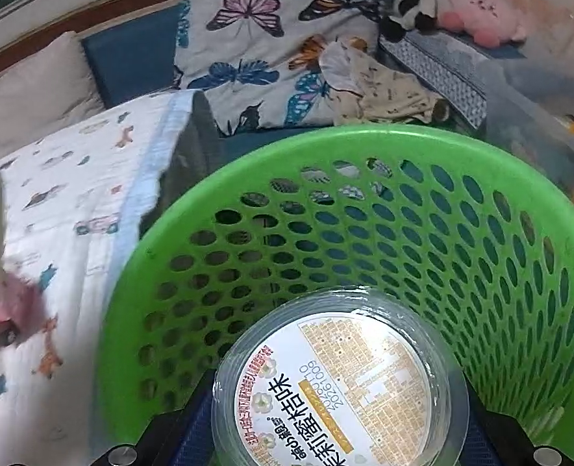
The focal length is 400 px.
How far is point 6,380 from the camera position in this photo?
0.706 feet

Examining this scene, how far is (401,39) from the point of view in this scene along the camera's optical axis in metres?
1.040

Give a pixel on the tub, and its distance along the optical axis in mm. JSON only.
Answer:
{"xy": [341, 416], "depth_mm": 101}

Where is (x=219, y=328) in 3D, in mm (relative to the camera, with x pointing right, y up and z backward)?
(-52, -71, -294)

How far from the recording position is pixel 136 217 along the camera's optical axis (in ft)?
1.029

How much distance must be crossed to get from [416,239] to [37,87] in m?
1.189

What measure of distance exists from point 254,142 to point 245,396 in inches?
36.39

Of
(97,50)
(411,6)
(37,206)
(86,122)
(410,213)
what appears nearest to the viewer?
(410,213)

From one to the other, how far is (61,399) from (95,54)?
3.946 ft

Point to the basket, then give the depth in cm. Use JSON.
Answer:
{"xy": [363, 192], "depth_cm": 29.1}

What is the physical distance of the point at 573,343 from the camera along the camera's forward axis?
0.148 m

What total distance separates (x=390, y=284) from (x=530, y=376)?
0.164m

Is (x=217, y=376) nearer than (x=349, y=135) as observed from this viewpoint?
Yes

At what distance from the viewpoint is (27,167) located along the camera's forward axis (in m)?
0.463

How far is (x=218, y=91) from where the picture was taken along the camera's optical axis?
1.047 m

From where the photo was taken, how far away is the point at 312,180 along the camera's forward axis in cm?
28.8

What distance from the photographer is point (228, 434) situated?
0.096 m

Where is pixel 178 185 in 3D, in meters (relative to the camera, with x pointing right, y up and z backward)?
(-0.106, 0.047, -0.380)

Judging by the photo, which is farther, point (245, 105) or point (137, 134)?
point (245, 105)
